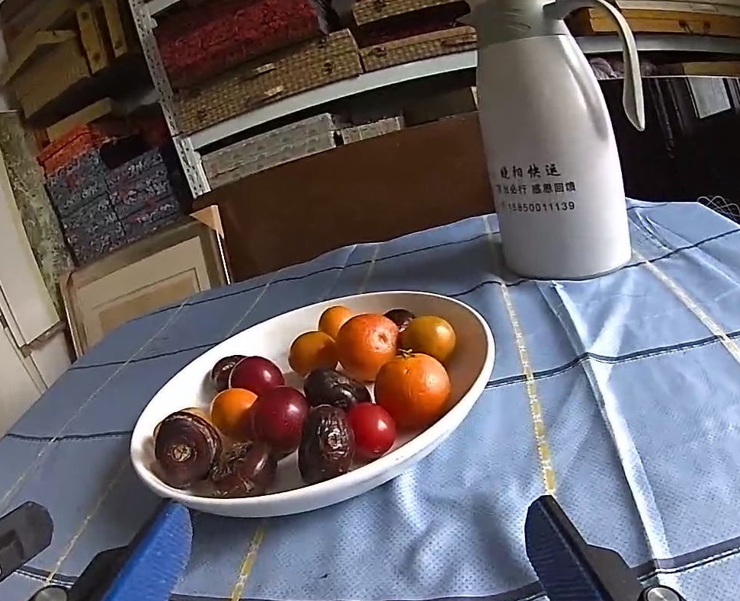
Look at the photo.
1. For this image, determine the depth of the point at (540,298). In mm, please.
Around 403 mm.
2. camera to the point at (400,247) distance pls
In mm, please.
It's 654 mm away.
3. Estimate the camera's range to the point at (670,155). In mm, please.
1984 mm.
4. What's the camera depth reading for the point at (524,195) in mm?
That's 419 mm.
